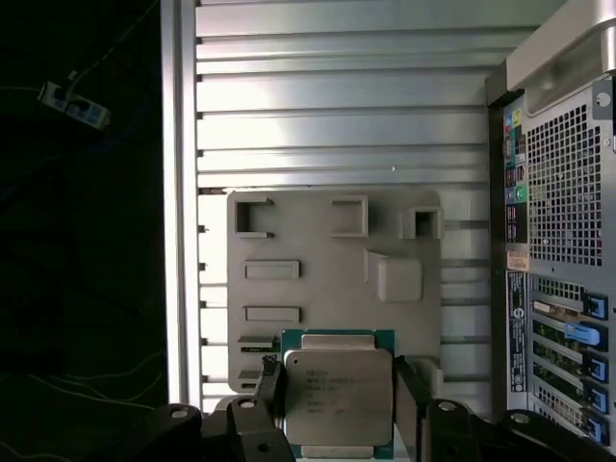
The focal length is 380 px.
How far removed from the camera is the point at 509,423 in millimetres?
103

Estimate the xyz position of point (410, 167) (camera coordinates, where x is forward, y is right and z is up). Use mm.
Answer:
(392, 107, 72)

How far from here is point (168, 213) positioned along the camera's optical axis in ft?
1.32

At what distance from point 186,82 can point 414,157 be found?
0.25m

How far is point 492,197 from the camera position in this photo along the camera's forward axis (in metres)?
0.37

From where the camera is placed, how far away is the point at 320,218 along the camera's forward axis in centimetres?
38.9

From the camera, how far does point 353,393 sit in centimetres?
14.9

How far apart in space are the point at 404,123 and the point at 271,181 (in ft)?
0.49

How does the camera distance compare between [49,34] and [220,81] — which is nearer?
[220,81]

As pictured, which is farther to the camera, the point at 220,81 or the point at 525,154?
the point at 220,81

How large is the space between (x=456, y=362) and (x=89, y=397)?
1297mm

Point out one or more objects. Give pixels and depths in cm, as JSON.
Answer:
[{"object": "grey flat fixture plate", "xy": [331, 273], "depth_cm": 38.9}, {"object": "open dark-grey computer case", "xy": [558, 212], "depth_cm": 29.3}, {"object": "cpu", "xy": [338, 389], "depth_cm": 14.9}, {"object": "ribbed aluminium table", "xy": [338, 116], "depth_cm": 39.4}]

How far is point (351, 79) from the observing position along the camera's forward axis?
0.39 m

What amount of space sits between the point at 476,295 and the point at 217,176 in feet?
0.97

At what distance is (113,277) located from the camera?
4.036 ft

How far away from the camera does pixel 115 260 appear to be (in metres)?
1.23

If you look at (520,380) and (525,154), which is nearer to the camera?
(525,154)

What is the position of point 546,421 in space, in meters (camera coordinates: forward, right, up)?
(0.102, 0.065, -0.049)
